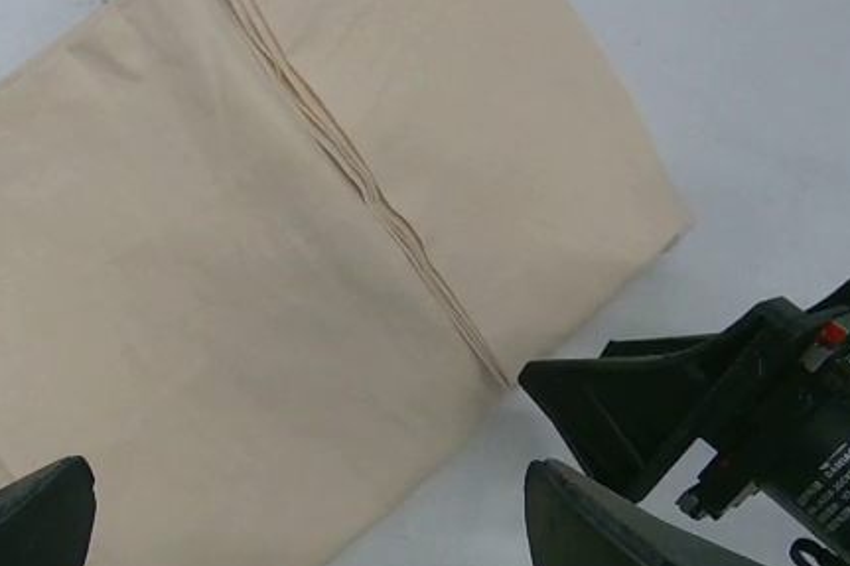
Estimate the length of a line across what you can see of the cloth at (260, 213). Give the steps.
True span ≈ 31.0 cm
Edge pixels: (91, 17), (460, 446)
Apparent span = √((460 − 91)² + (446 − 17)²) = 566 px
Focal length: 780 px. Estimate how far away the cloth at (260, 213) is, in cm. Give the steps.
Distance from the camera = focal length × true span / apparent span = 780 × 31.0 / 566 = 42.7 cm
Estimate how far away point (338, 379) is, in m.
0.433
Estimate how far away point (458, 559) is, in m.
0.442
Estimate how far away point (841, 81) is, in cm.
53.9
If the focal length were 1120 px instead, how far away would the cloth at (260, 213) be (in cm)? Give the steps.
Distance from the camera = focal length × true span / apparent span = 1120 × 31.0 / 566 = 61.3 cm
